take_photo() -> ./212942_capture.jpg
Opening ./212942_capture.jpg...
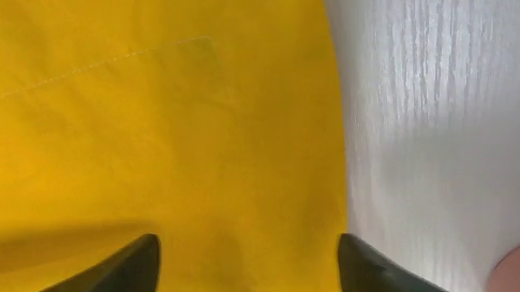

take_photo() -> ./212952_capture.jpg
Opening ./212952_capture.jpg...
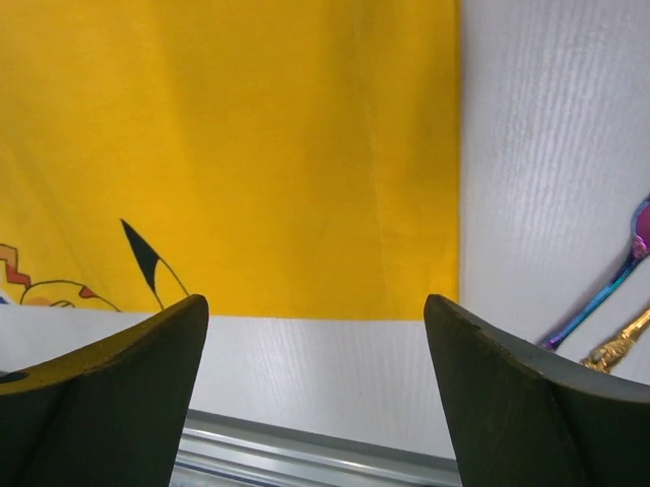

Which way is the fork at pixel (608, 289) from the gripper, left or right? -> right
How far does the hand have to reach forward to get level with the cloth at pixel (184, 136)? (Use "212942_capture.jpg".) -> around 4.3 cm
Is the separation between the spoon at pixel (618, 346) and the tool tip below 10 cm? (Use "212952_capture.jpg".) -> no
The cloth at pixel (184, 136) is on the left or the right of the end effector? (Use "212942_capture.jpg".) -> left
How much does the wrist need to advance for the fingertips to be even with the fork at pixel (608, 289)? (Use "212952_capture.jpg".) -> around 3.4 cm
